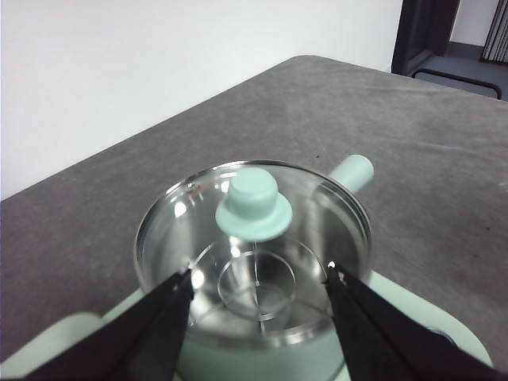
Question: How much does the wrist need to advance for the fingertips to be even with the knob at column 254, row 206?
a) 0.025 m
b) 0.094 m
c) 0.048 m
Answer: b) 0.094 m

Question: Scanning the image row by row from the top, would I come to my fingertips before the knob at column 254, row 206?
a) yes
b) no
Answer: b) no

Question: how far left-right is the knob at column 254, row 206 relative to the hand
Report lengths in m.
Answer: left 0.004 m

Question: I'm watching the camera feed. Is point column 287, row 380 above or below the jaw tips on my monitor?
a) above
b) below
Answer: b) below

